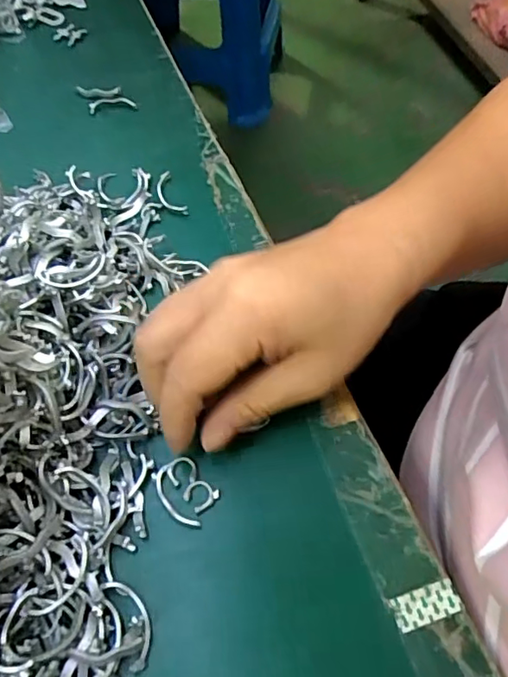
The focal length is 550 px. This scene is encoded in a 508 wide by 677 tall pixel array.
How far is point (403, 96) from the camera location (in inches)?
59.95

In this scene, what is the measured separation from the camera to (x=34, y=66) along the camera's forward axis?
415 mm

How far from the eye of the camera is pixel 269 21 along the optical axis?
4.513 feet

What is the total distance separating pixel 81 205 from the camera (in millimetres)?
335

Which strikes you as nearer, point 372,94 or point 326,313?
point 326,313

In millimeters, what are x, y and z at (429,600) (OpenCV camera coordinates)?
(73, 108, 233)

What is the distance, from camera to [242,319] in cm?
21.0

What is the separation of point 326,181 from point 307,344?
4.240 ft

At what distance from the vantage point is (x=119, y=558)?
0.780 ft

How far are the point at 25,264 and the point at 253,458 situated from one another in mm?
145

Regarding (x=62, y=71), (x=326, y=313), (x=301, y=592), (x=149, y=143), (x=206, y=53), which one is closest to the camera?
(x=326, y=313)

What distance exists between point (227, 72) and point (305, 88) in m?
0.220

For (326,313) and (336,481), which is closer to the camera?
(326,313)

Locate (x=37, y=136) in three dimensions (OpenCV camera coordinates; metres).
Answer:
(-0.151, -0.141, 0.376)

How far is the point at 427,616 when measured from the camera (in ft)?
0.756

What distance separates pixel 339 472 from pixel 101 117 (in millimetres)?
289

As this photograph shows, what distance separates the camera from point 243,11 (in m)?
1.325

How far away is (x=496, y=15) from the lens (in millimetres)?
1128

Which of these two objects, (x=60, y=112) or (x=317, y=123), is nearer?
(x=60, y=112)

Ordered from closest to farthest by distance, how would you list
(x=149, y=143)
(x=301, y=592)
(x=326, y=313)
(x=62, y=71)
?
1. (x=326, y=313)
2. (x=301, y=592)
3. (x=149, y=143)
4. (x=62, y=71)

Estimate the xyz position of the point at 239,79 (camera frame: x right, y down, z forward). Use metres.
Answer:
(-0.040, -0.731, 1.518)

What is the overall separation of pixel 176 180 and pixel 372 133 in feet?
4.175

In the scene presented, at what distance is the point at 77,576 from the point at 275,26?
1.471m
